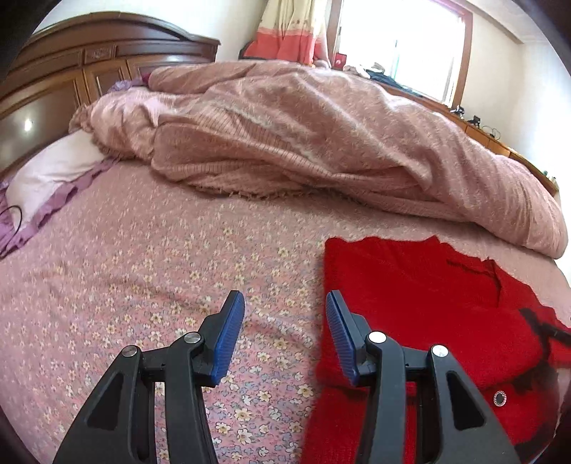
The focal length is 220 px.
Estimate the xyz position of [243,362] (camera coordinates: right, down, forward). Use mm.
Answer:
(-32, 94, 147)

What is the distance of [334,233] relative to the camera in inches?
10.93

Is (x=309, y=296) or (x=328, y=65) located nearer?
(x=309, y=296)

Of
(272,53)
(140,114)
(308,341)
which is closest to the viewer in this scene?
(308,341)

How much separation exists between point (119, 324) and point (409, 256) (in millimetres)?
323

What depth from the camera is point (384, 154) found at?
25.3 centimetres

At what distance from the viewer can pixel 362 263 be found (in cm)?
20.6

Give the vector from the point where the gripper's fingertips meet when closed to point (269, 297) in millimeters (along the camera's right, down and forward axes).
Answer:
(-15, 18, 68)

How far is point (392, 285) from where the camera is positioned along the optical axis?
0.193 meters

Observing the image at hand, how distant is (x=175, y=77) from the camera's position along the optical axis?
0.541 metres

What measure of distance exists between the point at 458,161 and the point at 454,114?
2.166m

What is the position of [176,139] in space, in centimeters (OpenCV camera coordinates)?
(-17.3, -15.8, 29.0)

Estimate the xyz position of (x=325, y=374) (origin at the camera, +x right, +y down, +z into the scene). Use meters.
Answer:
(0.027, 0.095, 0.132)

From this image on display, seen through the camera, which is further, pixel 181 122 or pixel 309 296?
pixel 181 122

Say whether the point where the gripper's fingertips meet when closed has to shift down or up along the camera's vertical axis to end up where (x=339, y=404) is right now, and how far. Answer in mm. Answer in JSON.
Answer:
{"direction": "down", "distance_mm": 80}

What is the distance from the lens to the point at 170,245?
228mm

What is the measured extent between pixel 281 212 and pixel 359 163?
0.413 feet

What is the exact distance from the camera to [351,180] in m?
0.284

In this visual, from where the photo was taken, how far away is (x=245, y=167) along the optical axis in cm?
30.2

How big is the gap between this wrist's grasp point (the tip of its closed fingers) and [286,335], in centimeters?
5.9

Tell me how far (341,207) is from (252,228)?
143mm

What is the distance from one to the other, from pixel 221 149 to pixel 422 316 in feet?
1.061

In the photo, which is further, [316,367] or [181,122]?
[181,122]

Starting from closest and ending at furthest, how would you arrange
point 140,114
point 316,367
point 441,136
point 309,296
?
point 316,367 → point 309,296 → point 441,136 → point 140,114

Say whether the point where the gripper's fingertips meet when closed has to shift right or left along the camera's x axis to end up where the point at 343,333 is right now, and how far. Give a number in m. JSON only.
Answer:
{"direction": "right", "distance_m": 0.023}

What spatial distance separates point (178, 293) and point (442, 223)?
42.7 cm

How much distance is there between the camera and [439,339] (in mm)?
158
